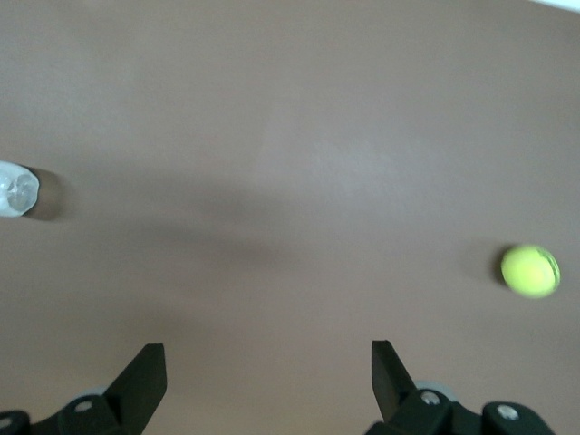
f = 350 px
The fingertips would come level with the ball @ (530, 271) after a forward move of 290mm.
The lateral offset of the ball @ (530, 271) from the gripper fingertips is 329mm right.
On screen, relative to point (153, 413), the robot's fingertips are higher.
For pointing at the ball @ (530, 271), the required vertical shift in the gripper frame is down.
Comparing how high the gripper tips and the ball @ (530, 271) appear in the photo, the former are lower.
